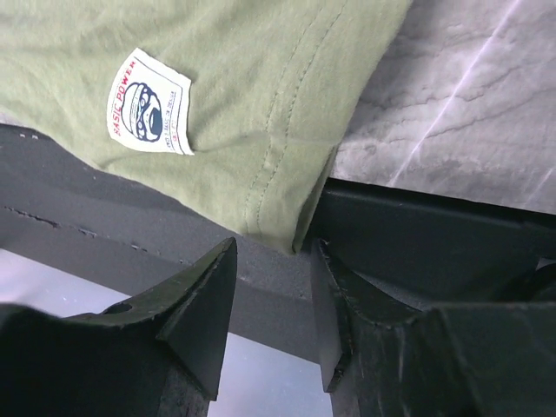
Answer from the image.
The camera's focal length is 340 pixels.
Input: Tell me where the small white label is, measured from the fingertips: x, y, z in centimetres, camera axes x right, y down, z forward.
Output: (-4.7, -6.3, -1.6)
